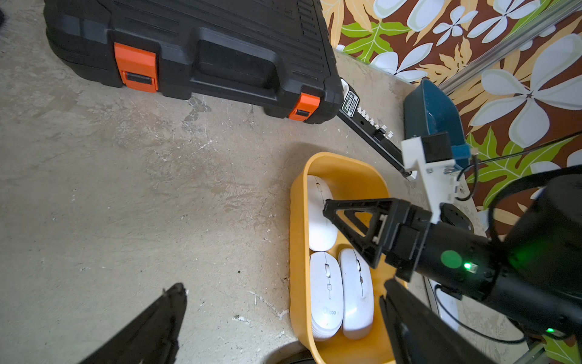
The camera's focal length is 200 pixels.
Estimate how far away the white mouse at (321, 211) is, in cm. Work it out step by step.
True span ≈ 10.4 cm
Opposite edges: (321, 179), (323, 251)
Span in pixels = √((323 - 321)² + (251 - 179)²) = 72 px
Depth = focal length · true span / span in pixels = 200 · 10.4 / 72 = 28.9 cm
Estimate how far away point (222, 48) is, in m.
0.270
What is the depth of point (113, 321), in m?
0.191
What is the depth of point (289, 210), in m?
0.312
